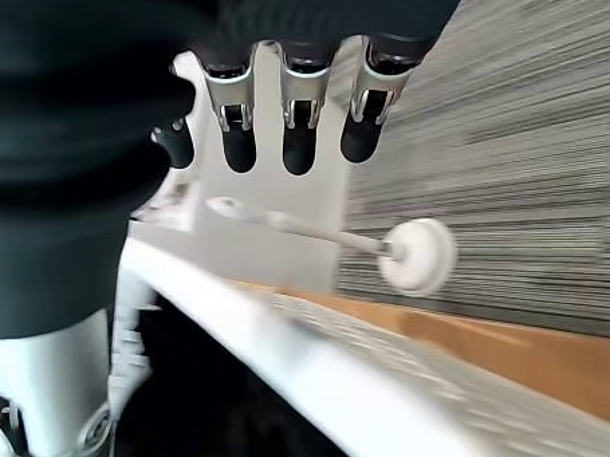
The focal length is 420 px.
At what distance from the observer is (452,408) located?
0.236 feet

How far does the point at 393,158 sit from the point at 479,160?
0.184 m

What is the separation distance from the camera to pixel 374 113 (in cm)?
17.3

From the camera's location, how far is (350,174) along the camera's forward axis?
90.8cm

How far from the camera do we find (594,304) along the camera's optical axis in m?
0.559

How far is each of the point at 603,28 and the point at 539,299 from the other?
14.79 inches

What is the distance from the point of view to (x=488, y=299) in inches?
26.42

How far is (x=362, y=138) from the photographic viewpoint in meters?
0.182

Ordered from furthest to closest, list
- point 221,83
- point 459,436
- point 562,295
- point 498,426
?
point 562,295, point 221,83, point 498,426, point 459,436

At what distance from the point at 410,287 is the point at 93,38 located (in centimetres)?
72.4

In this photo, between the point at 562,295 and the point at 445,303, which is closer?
the point at 562,295

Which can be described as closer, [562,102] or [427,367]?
[427,367]

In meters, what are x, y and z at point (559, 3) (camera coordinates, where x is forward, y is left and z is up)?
(0.691, -0.371, 0.329)

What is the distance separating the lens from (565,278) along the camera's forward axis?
59.4cm

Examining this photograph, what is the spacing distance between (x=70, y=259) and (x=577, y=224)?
66.1 centimetres

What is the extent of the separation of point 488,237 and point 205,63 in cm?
65.4

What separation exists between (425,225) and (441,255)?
0.060 meters

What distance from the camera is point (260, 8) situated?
78mm

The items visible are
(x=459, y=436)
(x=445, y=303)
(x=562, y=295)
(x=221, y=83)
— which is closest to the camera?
(x=459, y=436)

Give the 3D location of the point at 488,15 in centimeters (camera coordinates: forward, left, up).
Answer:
(78.5, -30.7, 35.8)

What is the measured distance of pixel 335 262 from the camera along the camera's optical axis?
877 mm

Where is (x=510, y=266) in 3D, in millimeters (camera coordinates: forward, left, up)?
(657, -302, -58)

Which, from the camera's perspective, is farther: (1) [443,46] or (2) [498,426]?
(1) [443,46]
